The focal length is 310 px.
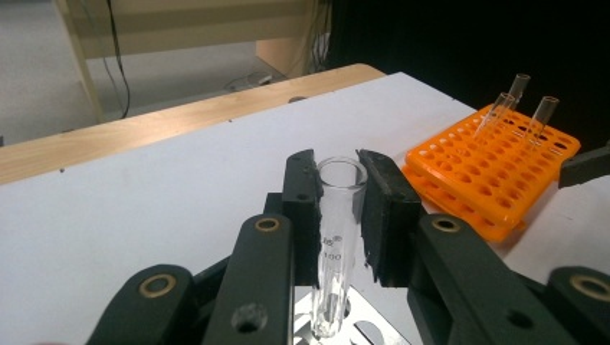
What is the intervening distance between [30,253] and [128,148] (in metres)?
0.17

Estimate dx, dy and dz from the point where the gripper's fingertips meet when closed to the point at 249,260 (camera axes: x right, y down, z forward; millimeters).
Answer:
(-20, 10, -52)

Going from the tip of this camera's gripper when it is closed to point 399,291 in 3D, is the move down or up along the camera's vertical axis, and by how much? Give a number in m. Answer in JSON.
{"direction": "down", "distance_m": 0.096}

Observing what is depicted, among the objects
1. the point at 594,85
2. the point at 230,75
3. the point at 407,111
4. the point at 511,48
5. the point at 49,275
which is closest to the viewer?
the point at 49,275

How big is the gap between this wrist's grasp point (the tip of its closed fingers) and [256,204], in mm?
222

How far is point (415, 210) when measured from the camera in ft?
0.26

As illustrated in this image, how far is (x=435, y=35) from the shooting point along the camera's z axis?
1186 mm

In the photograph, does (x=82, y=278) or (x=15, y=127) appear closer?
(x=82, y=278)

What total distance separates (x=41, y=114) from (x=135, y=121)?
153.5 centimetres

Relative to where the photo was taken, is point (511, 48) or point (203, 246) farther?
point (511, 48)

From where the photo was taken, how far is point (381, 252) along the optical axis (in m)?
0.08

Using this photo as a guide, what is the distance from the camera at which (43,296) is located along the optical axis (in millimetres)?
230

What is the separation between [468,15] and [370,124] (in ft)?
2.87

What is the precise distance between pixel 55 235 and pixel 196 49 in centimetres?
223.7

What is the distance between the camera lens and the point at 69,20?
118.8 cm

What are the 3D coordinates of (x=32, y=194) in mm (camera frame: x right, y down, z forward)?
(-263, 21, 299)

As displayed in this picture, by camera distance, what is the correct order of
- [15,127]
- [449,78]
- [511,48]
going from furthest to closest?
[15,127] → [449,78] → [511,48]

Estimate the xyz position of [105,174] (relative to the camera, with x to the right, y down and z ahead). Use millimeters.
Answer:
(-213, 2, 331)

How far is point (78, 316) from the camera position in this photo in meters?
0.22

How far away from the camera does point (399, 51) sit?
53.07 inches

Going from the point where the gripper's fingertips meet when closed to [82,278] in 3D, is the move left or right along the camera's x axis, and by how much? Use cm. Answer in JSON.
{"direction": "left", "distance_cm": 18.5}

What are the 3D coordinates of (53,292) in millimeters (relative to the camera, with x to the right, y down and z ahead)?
(-189, 90, 233)

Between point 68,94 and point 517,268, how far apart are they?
2.11 meters

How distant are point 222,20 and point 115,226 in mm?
1489

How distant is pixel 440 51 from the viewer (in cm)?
117.9

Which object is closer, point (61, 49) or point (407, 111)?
point (407, 111)

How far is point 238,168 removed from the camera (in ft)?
1.19
